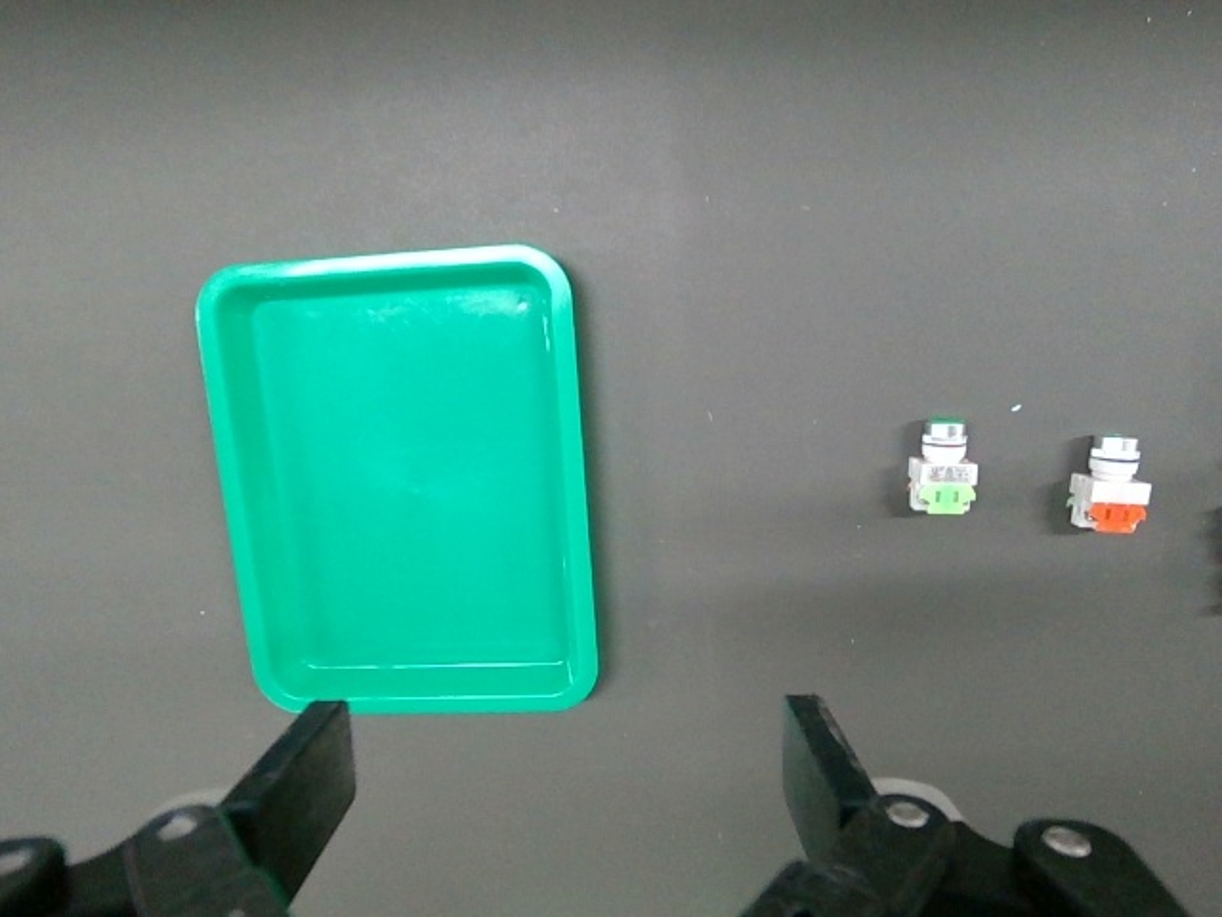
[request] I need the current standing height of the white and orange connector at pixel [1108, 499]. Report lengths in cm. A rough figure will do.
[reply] About 3 cm
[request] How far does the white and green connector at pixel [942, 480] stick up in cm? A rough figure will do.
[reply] About 3 cm
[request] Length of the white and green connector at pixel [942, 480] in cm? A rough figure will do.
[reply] About 6 cm
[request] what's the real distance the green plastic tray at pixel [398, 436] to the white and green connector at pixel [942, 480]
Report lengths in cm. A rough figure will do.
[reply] About 38 cm
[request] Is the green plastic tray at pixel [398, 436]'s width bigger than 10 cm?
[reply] Yep
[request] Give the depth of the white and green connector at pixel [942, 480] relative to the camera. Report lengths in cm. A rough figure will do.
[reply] About 49 cm
